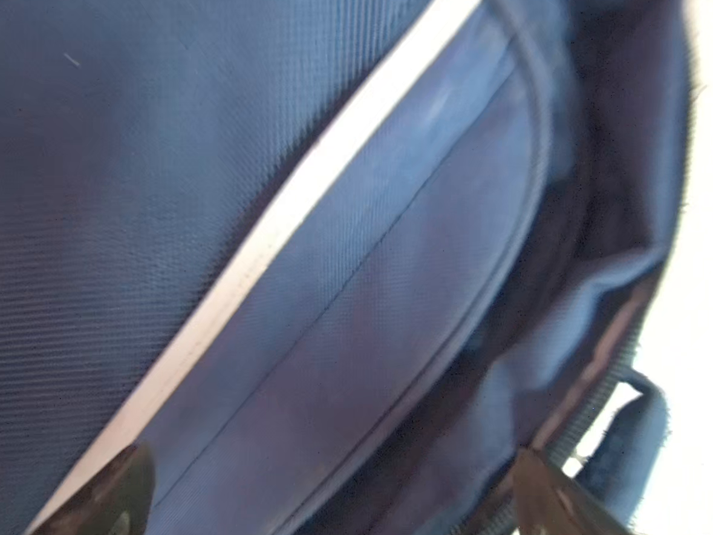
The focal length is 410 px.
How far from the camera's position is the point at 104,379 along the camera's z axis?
0.12 meters

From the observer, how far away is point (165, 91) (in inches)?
3.83

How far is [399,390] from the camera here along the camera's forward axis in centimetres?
11.0

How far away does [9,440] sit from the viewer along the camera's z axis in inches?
4.98

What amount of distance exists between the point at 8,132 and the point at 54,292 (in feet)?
0.14

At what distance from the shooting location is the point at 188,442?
12.1cm

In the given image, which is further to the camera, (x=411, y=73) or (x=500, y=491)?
(x=500, y=491)

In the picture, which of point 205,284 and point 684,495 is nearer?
point 205,284

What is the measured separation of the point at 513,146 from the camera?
97 mm

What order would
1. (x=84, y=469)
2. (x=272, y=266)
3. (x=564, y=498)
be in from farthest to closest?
1. (x=84, y=469)
2. (x=272, y=266)
3. (x=564, y=498)

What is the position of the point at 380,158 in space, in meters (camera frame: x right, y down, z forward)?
(0.005, -0.025, 0.097)

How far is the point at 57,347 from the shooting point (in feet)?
0.39

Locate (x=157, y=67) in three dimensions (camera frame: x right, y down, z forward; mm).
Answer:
(-50, -47, 96)

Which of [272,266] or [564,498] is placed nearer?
[564,498]

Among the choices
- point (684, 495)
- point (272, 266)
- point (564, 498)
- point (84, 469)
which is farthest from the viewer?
point (684, 495)

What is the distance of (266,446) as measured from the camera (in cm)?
12.0

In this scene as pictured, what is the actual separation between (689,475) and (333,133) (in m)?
0.21

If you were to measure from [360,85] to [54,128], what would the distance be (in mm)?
82

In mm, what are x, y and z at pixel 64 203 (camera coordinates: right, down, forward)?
(-81, -17, 107)

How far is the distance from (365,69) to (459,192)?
0.04m

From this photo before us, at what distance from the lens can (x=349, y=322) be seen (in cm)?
10.8

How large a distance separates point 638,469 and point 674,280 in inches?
3.63
